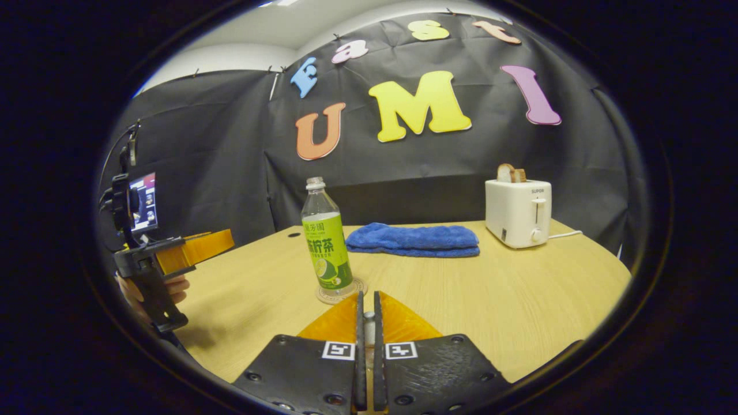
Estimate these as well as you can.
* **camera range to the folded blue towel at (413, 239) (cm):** 43
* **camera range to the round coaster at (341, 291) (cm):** 27
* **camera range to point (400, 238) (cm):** 45
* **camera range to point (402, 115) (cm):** 64
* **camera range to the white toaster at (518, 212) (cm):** 31
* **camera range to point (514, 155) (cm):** 46
